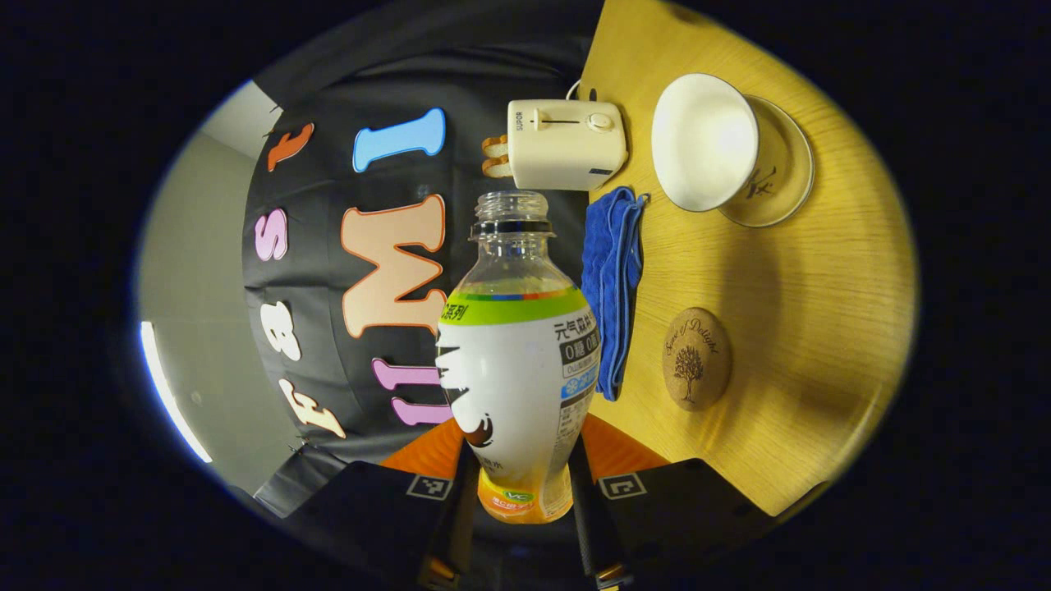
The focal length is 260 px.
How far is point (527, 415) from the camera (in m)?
0.075
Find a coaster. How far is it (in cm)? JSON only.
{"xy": [696, 358], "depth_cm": 16.6}
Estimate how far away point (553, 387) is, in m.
0.074
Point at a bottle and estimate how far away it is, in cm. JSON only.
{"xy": [517, 369], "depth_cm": 7.2}
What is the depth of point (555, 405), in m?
0.075
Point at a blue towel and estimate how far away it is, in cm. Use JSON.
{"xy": [612, 287], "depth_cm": 30.3}
